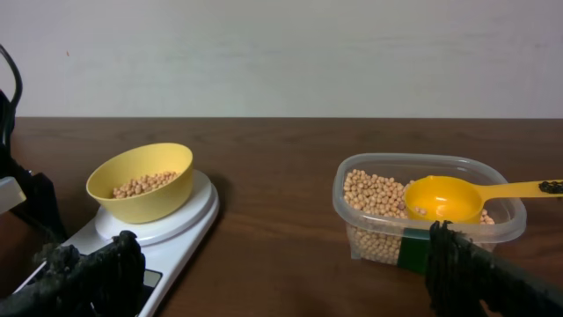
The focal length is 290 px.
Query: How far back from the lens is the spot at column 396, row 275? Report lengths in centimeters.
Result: Close to 27.3 centimeters.
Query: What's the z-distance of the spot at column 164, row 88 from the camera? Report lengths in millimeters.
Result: Looks like 674 millimeters.
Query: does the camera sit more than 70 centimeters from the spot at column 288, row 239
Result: No.
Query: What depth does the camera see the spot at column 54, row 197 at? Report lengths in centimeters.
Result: It's 32.7 centimeters away.
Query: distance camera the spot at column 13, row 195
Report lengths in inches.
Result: About 9.9 inches.
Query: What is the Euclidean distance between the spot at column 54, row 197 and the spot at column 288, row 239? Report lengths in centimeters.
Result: That's roughly 27.5 centimeters.
